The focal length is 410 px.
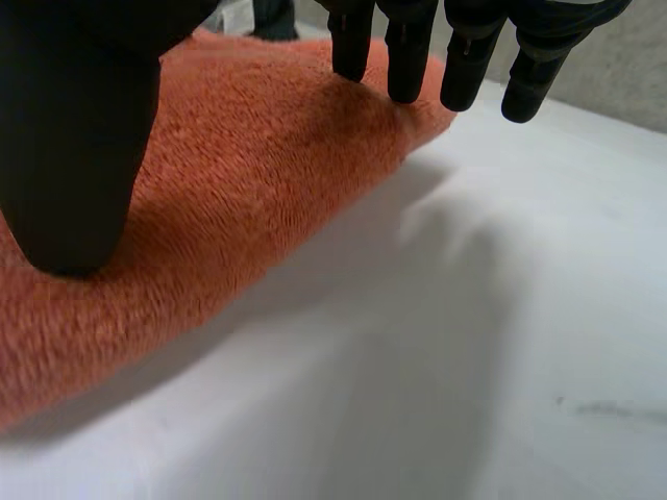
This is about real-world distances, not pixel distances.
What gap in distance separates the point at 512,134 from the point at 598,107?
273 millimetres

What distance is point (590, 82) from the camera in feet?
1.71

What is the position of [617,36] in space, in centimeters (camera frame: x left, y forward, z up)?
(-34.5, 48.8, 25.2)

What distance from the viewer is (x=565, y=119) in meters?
0.45

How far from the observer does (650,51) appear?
474mm

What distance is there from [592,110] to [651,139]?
0.10m

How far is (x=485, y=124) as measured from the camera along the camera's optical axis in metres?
0.36

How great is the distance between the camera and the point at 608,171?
1.036 feet

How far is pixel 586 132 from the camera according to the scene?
16.30 inches

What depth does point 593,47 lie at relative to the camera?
0.51m

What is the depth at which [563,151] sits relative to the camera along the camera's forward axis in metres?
0.34

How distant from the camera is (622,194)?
0.28 meters

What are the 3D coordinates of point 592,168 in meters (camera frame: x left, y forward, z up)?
(-0.204, 0.316, 0.061)

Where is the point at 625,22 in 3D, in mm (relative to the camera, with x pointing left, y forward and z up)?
(-349, 479, 264)
